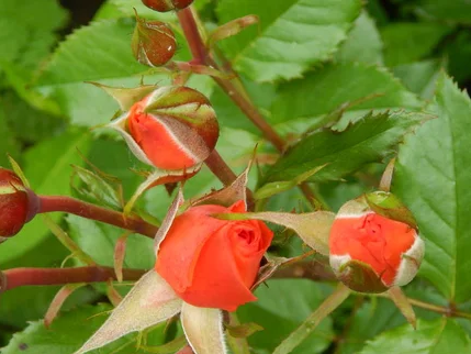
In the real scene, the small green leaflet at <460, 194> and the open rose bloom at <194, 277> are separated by 4.0 inches, point to point.
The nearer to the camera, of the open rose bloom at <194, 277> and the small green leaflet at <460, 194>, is the open rose bloom.
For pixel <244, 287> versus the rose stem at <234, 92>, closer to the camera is pixel <244, 287>.
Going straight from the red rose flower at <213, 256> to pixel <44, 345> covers 3.5 inches.
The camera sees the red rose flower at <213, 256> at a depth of 8.3 inches.
